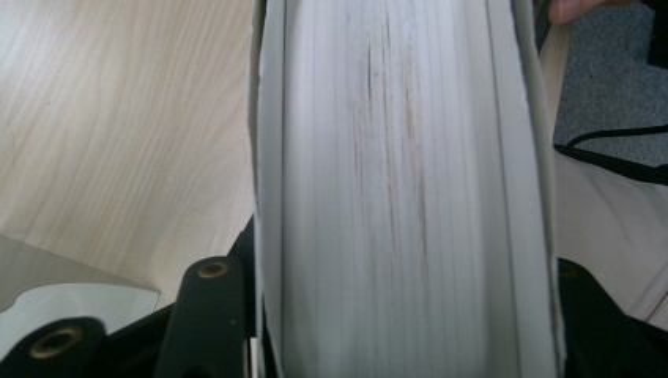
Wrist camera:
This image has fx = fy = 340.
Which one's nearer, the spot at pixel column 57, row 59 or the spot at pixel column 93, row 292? I'd say the spot at pixel column 93, row 292.
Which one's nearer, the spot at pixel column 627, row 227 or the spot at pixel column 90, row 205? I'd say the spot at pixel column 90, row 205.
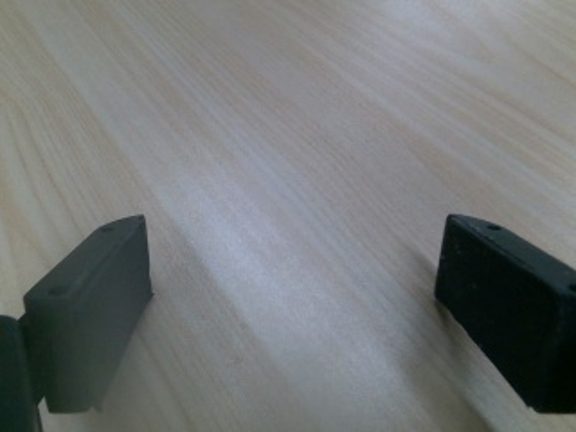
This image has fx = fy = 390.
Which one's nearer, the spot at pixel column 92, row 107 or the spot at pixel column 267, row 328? I'd say the spot at pixel column 267, row 328.
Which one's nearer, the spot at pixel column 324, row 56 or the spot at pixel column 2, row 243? I'd say the spot at pixel column 2, row 243.
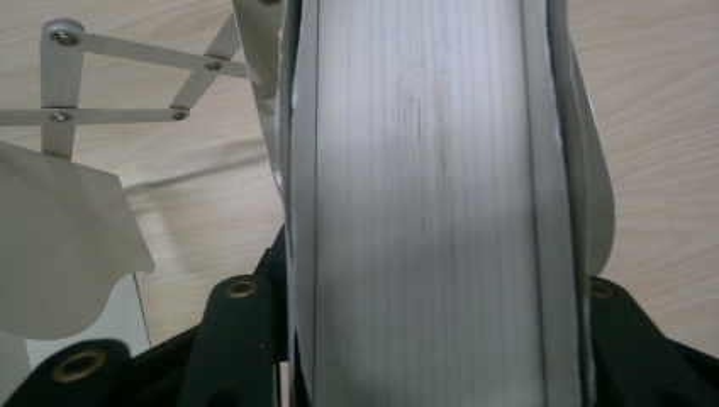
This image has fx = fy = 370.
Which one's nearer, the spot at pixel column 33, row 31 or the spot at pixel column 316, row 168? I'd say the spot at pixel column 316, row 168.
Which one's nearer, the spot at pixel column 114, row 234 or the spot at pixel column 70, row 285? I'd say the spot at pixel column 70, row 285.
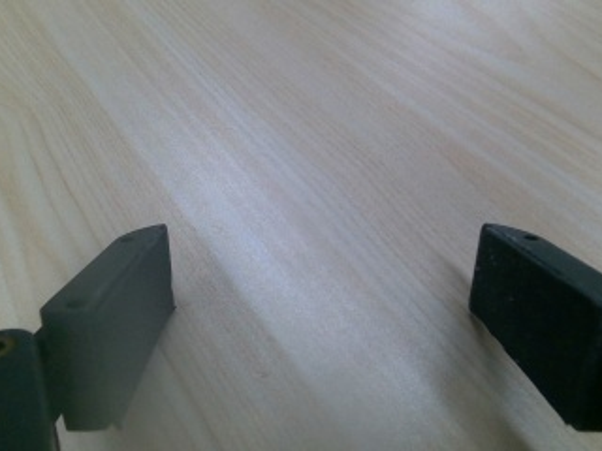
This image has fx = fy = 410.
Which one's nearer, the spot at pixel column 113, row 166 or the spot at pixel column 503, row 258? I'd say the spot at pixel column 503, row 258.
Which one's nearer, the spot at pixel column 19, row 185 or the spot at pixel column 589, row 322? I'd say the spot at pixel column 589, row 322.
